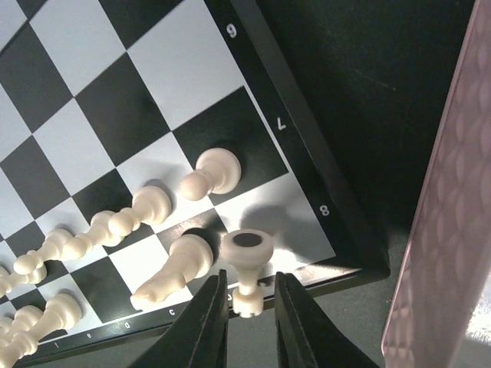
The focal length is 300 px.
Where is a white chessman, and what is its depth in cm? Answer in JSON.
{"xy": [189, 261], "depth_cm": 10.9}
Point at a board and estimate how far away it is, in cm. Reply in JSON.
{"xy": [118, 90], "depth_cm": 10.9}
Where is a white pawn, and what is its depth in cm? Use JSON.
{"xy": [217, 174], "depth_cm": 9.4}
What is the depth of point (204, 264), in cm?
11.4
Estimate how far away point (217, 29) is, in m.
0.092
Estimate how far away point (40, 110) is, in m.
0.124
